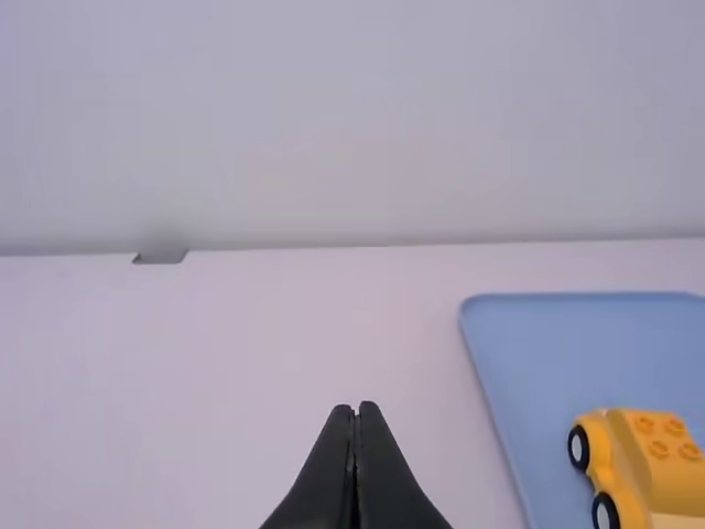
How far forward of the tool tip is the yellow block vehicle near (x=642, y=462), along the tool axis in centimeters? 9.9
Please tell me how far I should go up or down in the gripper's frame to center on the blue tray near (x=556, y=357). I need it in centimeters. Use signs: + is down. 16.8
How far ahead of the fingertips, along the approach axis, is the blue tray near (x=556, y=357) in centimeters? 24.6
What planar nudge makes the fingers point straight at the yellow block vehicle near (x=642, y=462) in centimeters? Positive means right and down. [16.1, 12.9]
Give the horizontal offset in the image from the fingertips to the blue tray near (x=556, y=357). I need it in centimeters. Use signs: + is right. 18.2
